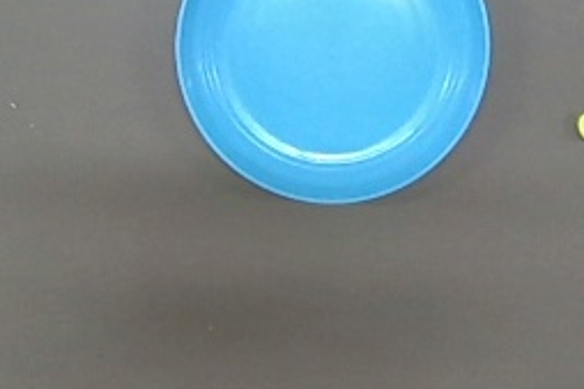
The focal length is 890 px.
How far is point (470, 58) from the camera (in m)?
0.567
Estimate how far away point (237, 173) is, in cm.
60.1
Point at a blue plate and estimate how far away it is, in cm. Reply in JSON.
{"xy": [332, 26], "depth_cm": 57.5}
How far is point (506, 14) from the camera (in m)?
0.581
